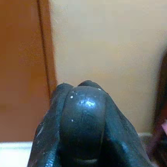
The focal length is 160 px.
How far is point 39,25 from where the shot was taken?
1.760 ft

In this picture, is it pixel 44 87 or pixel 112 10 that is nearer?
pixel 112 10

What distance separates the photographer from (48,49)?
23.04 inches

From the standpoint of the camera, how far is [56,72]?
656 millimetres

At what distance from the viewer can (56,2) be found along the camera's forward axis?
50.0 cm

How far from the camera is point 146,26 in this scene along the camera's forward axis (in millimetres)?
569

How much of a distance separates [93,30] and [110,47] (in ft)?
0.31

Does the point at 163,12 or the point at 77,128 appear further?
the point at 163,12

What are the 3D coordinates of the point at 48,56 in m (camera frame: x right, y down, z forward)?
(-0.137, -0.106, 0.604)

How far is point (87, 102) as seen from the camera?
6.0 centimetres

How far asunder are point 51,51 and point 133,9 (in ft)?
1.03

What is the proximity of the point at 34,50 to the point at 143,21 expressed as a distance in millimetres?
404

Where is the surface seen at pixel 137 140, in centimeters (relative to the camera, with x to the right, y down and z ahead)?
(2.1, 2.2, 6.4)

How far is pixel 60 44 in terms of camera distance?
584 millimetres

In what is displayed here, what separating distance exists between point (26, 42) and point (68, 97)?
0.57m

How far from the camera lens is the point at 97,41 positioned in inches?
23.03
